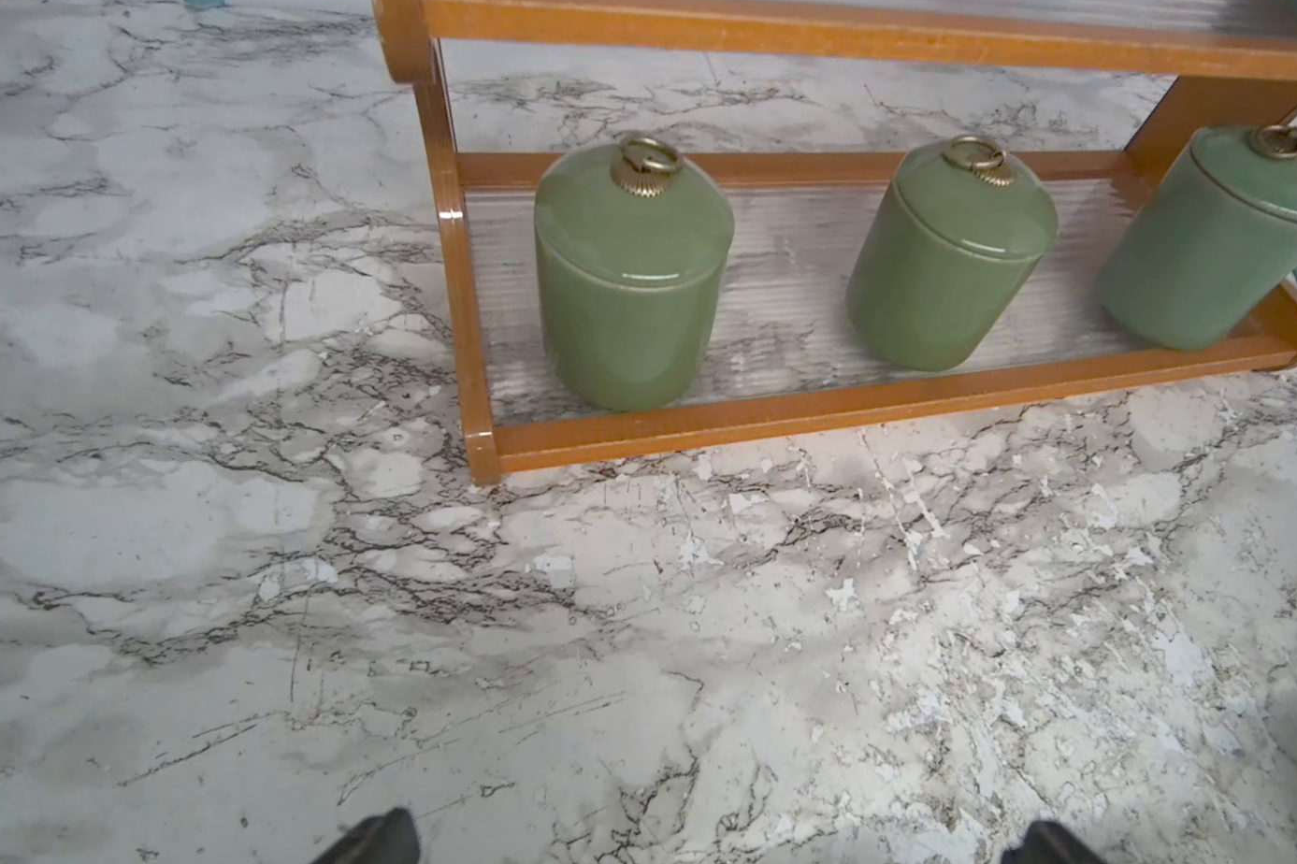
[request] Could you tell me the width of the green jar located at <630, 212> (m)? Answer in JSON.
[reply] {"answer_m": 0.069}
